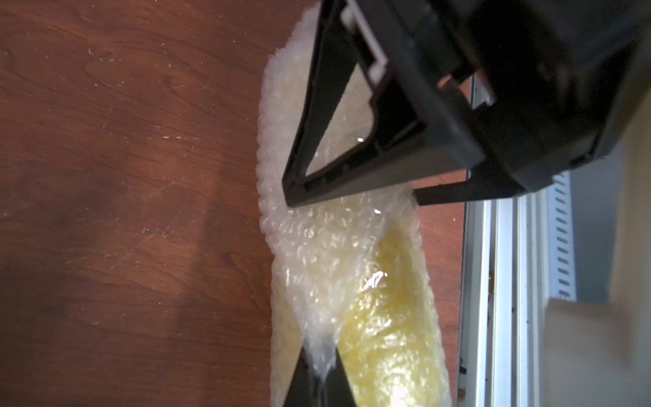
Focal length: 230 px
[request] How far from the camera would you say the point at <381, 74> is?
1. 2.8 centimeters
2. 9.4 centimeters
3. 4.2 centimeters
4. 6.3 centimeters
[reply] 4
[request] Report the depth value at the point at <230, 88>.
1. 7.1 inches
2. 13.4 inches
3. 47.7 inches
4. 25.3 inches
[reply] 1
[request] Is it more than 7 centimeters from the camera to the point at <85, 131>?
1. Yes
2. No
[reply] 1
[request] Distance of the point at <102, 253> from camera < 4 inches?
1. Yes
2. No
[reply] 2
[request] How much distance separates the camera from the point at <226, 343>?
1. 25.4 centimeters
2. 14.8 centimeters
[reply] 2
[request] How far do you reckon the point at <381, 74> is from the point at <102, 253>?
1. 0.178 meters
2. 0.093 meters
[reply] 1
